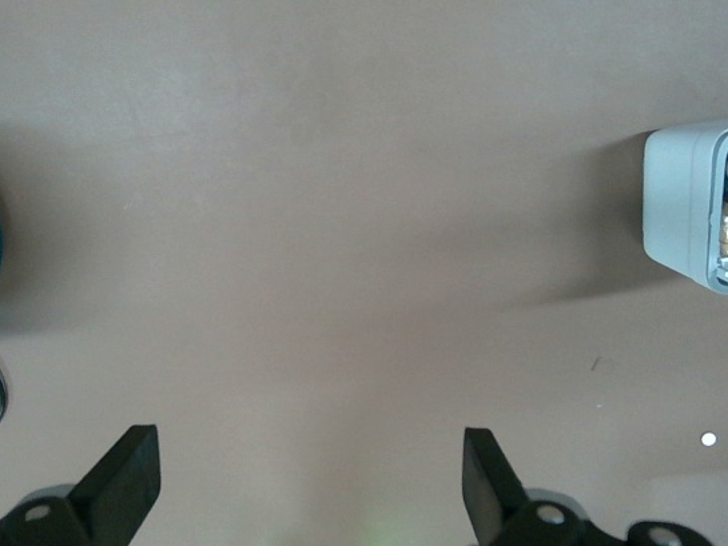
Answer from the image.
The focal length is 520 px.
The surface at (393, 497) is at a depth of sixty-seven centimetres.
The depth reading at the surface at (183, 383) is sixty-two centimetres.
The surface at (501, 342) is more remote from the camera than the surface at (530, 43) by nine centimetres.
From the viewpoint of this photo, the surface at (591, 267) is fifty-nine centimetres away.
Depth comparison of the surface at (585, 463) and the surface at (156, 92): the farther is the surface at (585, 463).
